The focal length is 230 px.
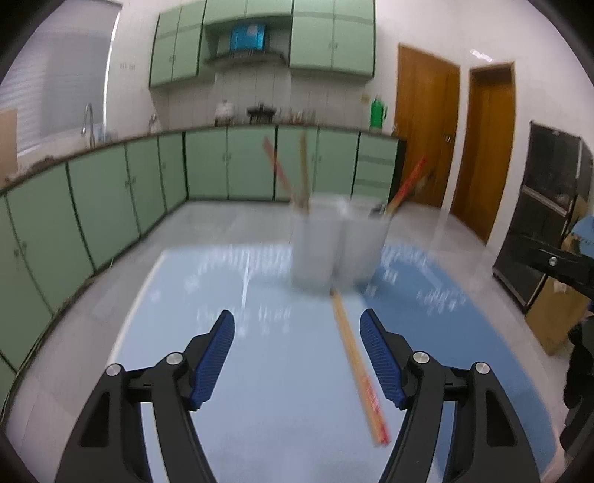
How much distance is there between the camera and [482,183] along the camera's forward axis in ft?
6.261

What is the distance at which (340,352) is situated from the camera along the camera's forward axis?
25.4 cm

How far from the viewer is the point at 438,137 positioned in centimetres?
212.9

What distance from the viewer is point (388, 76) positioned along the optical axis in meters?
1.825

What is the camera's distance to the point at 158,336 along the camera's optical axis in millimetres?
246

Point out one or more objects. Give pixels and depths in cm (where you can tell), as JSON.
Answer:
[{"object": "black cabinet", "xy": [549, 207]}, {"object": "cardboard box", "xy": [556, 316]}, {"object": "white two-compartment holder", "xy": [338, 241], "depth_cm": 33.1}, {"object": "blue mat", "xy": [259, 371], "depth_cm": 22.6}]

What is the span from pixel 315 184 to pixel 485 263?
5.652 feet

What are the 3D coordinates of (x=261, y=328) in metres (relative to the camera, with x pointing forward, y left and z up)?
(0.280, 0.045, -0.098)

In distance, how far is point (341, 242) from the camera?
0.335 m

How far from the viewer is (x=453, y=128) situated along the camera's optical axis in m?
2.028

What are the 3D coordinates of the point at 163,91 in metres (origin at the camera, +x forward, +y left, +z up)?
(1.866, 1.600, 1.929)

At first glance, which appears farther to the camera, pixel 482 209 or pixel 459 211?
pixel 459 211

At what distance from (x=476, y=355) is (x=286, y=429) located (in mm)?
279

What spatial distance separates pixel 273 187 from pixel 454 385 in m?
2.161

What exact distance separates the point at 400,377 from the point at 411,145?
9.360 ft

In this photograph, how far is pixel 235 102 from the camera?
210.7 centimetres

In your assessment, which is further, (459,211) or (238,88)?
(459,211)

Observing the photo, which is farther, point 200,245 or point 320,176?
point 320,176
